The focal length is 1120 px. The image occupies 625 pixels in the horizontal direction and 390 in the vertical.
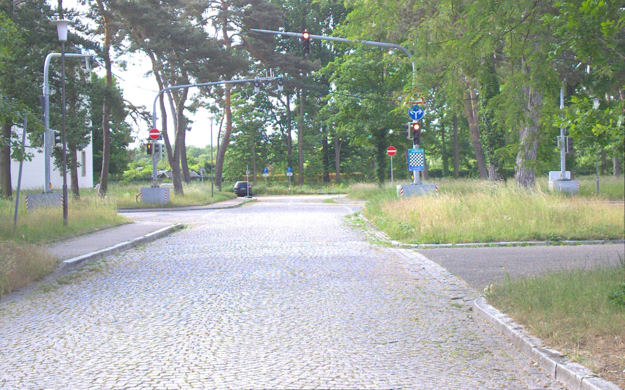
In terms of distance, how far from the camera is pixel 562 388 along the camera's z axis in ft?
27.3

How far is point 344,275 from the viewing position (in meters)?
17.0

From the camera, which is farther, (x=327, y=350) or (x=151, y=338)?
(x=151, y=338)

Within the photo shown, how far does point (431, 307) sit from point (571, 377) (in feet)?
15.7

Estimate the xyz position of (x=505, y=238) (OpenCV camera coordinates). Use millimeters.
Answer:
(4206, 1018, 24056)

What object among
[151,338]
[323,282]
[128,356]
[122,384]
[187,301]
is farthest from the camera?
[323,282]

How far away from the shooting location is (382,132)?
73803 mm

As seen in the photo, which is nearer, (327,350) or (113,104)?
(327,350)

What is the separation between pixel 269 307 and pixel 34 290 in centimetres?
477

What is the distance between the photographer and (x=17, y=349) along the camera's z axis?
10.2 metres

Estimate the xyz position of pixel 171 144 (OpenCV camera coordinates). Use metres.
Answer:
(-7.55, -2.54, 60.66)

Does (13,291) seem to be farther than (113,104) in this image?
No

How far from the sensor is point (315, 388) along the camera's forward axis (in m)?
8.04

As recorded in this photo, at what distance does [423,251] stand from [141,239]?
7.58 meters

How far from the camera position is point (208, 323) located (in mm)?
11595

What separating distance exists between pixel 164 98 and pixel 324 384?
175ft

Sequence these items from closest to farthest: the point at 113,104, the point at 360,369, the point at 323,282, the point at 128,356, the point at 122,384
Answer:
the point at 122,384
the point at 360,369
the point at 128,356
the point at 323,282
the point at 113,104

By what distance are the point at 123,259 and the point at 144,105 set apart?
43747 millimetres

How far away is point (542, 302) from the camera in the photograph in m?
11.3

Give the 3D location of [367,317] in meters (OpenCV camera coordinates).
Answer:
(0.62, 1.37, 12.20)

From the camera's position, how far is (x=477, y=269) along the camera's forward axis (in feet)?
59.0

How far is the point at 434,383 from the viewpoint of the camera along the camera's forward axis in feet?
27.6

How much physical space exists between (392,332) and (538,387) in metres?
2.75
